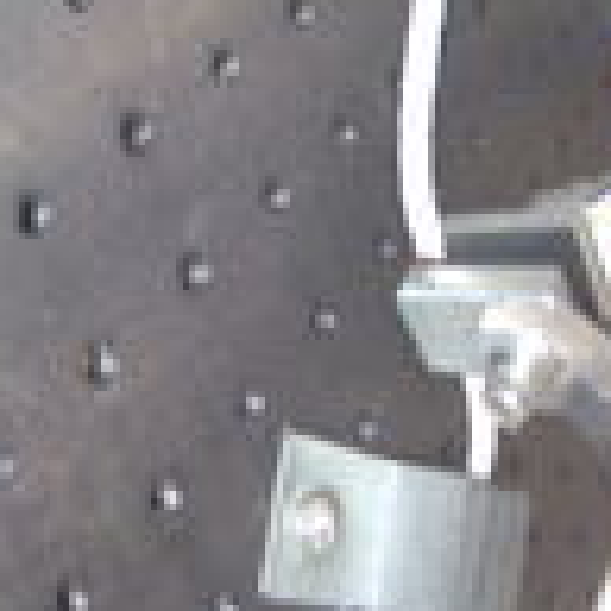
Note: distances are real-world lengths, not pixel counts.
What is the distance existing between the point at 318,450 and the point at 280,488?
0.037 feet

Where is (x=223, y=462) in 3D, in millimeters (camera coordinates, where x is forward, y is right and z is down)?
(138, -17, 25)

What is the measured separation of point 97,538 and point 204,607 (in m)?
0.028

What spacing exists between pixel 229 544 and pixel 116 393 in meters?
0.036

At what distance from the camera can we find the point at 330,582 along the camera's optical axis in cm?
15.3

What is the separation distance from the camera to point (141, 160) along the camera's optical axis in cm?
12.7

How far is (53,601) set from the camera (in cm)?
11.4

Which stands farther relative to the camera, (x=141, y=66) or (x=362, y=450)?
(x=362, y=450)

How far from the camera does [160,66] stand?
0.130 m

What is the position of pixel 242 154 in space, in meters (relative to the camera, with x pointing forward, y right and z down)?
(0.142, -0.014, -0.025)

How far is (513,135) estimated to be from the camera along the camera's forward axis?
20.8cm

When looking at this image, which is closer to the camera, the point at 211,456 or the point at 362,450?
the point at 211,456

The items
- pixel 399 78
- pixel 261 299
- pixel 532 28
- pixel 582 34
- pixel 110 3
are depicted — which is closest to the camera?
pixel 110 3

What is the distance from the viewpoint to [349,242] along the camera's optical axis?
0.530 feet

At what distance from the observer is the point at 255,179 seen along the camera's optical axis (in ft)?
0.473

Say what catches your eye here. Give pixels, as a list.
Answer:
- cable [431, 85]

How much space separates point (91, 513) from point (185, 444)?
23 mm

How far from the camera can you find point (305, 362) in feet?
0.500
